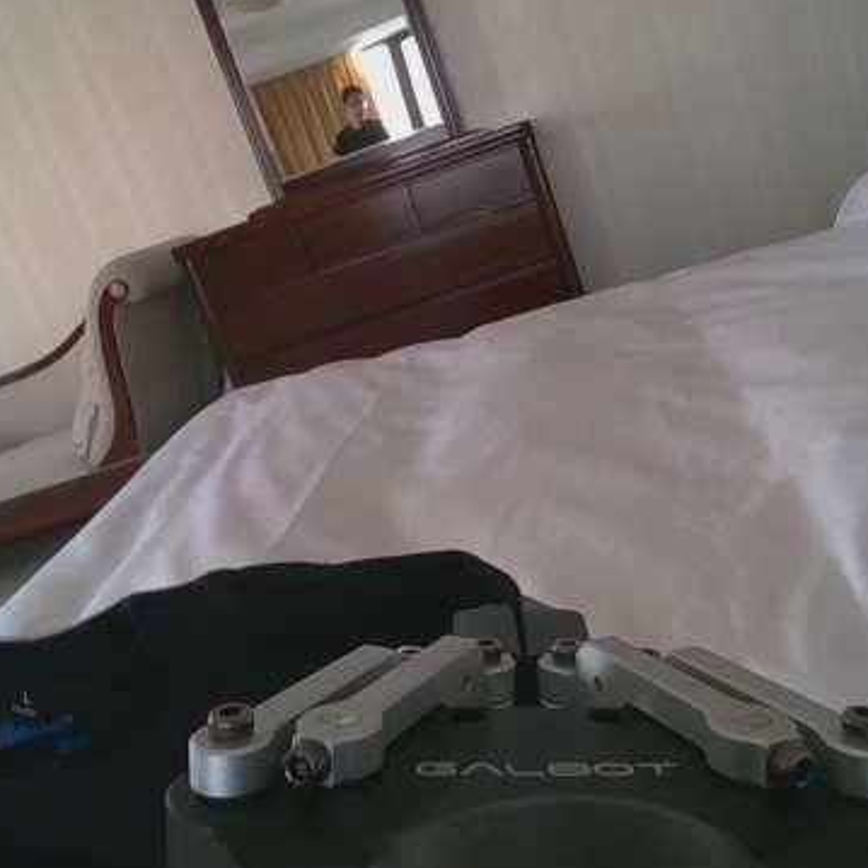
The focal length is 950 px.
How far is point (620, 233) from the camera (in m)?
3.279
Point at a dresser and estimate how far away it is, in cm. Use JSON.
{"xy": [434, 242], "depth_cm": 287.0}
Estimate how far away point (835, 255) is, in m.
1.132
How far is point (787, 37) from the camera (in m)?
3.045
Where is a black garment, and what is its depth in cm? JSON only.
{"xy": [351, 141], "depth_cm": 324.2}
